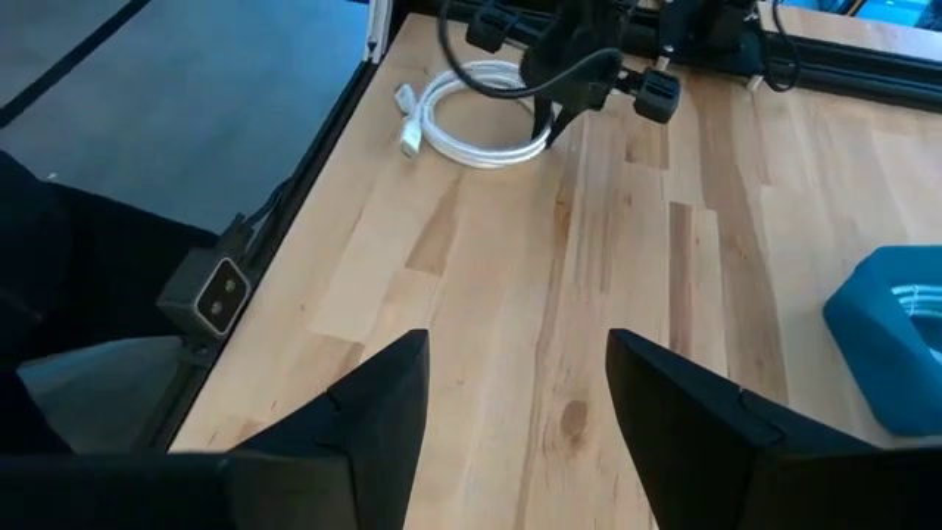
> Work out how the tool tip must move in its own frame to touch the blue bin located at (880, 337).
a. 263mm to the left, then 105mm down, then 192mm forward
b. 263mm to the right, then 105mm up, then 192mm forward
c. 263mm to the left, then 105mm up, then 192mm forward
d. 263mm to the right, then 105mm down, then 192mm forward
d
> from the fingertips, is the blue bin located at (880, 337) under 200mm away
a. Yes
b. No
b
